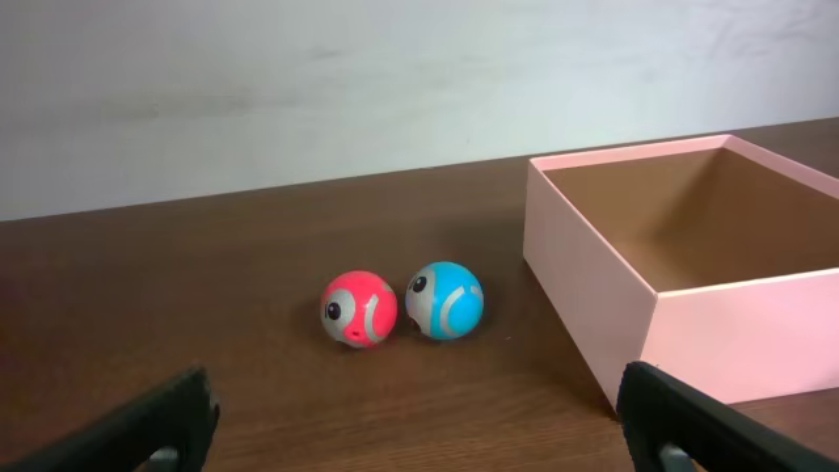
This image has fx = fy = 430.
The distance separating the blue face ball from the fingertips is 208 mm.
